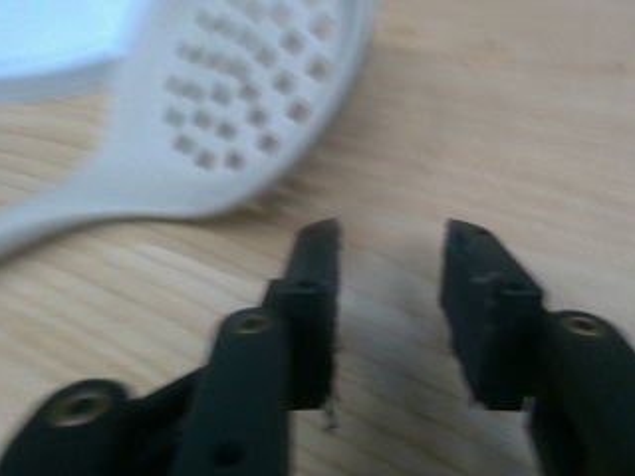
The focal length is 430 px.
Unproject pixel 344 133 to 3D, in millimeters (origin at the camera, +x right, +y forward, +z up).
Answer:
(10, 157, 38)

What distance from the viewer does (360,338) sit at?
0.378 feet

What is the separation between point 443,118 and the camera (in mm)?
156

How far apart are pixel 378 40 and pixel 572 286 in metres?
0.130

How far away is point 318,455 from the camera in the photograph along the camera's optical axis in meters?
0.101

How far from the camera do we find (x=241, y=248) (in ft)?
0.443

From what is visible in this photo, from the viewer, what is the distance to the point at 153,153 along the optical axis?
0.153 meters

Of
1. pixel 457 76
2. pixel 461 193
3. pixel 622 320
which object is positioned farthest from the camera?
pixel 457 76

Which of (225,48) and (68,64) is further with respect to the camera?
(68,64)

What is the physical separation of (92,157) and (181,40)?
0.176ft

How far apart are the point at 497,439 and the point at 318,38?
0.388 ft

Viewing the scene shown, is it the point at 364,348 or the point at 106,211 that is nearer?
the point at 364,348

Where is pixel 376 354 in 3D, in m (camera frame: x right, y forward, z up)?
(0.016, 0.112, -0.031)

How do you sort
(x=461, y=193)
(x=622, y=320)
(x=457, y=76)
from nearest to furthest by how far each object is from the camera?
(x=622, y=320) → (x=461, y=193) → (x=457, y=76)

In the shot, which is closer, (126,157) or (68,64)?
(126,157)

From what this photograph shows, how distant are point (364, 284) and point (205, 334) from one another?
46 millimetres

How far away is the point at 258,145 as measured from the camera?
0.137 metres

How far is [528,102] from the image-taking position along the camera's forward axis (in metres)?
0.156

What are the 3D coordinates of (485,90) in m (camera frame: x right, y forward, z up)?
(0.065, 0.162, 0.057)

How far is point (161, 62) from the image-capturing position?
157 millimetres

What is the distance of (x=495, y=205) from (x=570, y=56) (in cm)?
8.6

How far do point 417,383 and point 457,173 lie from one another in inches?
2.81

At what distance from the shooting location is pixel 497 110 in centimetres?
15.6
